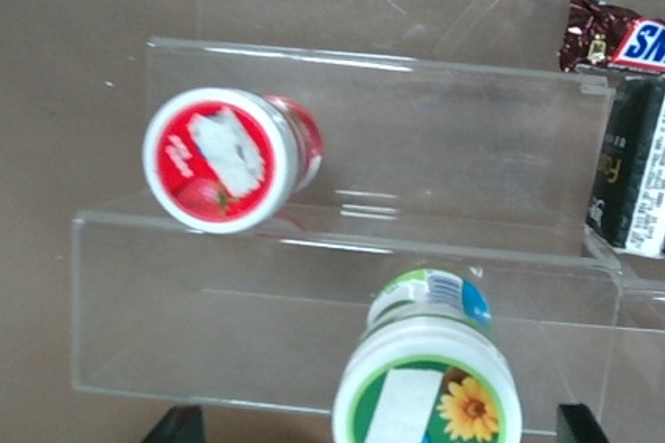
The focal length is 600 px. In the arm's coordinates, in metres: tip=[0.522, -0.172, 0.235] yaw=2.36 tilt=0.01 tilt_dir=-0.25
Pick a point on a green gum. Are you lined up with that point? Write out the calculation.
Green gum: at (428, 423)
Where the gripper would land: (387, 385)
Error right in the picture: about 0.012 m
Error up in the picture: about -0.012 m
Picture right, in the arm's axes = (cos(yaw), sin(yaw)) = (cos(2.36), sin(2.36)) = (-0.710, 0.704)
Picture up, in the arm's axes = (-sin(yaw), cos(yaw)) = (-0.704, -0.710)
Move = error right * picture right + error up * picture up = 0.012 * (-0.710, 0.704) + (-0.012) * (-0.704, -0.710) = (0.000, 0.017) m
Goal = tip + move = (0.522, -0.172) + (0.000, 0.017) = (0.522, -0.155) m
Distance to move = sqrt(0.000^2 + 0.017^2) = 0.017 m
Lined up (within 0.02 m)? 0.017 < 0.02, so yes
